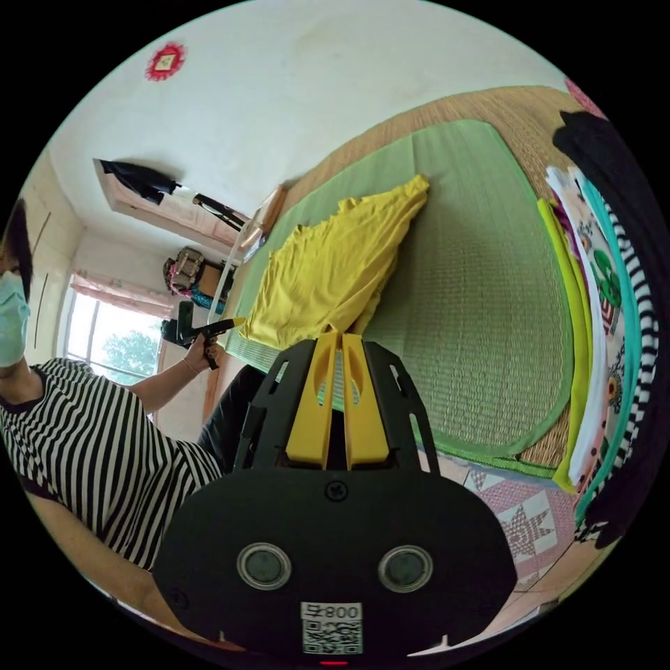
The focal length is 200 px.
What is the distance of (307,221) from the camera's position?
65.4cm

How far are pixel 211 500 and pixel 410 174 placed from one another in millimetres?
562

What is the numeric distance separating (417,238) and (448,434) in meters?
0.305

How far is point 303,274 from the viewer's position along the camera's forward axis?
51.1 cm

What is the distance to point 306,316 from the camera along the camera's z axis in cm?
43.9

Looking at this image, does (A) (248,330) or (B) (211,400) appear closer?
(A) (248,330)

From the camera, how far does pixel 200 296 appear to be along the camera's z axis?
233.7 centimetres

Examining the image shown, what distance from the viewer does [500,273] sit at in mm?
195

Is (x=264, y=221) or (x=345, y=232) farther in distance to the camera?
(x=264, y=221)

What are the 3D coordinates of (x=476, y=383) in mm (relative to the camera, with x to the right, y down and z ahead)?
(159, 48, 194)

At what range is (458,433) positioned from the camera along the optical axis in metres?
0.192

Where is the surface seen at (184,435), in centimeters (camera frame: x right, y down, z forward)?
(-294.0, 177.1, 283.0)

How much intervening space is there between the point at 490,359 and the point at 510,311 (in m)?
0.064

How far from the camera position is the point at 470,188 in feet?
0.775

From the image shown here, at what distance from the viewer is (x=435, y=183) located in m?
0.291

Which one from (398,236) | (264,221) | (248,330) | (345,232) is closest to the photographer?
(398,236)

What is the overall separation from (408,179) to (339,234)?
0.214 metres

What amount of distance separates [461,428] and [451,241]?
26.6cm

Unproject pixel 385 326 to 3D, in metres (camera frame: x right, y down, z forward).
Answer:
(0.072, -0.024, 0.300)

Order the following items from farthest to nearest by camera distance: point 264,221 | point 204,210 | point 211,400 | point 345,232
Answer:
point 211,400, point 204,210, point 264,221, point 345,232

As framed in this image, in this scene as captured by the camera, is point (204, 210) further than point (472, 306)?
Yes

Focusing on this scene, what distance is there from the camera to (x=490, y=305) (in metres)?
0.201

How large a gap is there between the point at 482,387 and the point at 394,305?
0.174m
